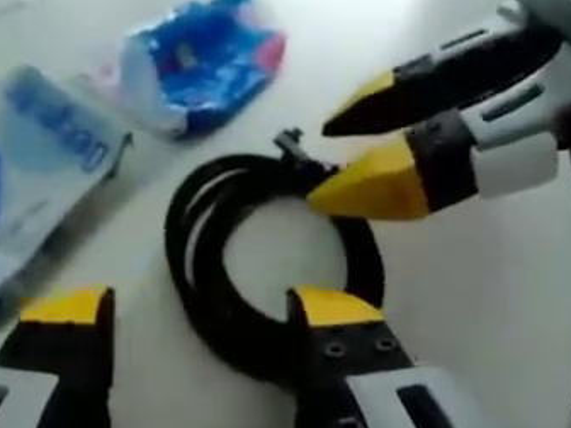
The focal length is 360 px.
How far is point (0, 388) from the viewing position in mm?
54

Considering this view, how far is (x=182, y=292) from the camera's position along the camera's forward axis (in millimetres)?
141

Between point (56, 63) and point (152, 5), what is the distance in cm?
11.7

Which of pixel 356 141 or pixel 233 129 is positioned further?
pixel 356 141

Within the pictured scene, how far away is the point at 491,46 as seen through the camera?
0.127 m

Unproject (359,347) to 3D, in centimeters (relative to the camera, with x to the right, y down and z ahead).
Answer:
(2.0, 3.5, 8.9)

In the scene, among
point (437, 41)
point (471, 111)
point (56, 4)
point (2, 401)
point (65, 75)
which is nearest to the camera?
point (2, 401)

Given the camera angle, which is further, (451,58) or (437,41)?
(437,41)

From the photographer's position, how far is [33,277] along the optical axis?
0.405 ft

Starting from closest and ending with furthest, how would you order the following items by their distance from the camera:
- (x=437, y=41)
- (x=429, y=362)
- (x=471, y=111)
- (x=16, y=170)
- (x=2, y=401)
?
(x=2, y=401) < (x=471, y=111) < (x=16, y=170) < (x=429, y=362) < (x=437, y=41)

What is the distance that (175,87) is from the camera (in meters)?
0.194

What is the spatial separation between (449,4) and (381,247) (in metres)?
0.641

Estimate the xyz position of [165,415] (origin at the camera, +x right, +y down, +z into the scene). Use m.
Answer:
(-0.039, 0.079, 0.117)

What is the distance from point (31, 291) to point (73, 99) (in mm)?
94

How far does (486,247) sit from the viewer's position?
221mm

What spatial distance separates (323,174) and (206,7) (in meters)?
0.141

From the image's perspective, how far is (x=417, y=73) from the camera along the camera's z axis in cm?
14.7

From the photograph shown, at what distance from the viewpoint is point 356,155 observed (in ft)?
0.751

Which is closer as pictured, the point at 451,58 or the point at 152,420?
the point at 152,420

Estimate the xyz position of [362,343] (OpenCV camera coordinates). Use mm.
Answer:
(21, 34, 90)

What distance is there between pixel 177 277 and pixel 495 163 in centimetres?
12.5

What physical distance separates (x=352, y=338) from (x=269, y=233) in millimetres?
92

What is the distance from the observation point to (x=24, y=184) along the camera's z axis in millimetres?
132
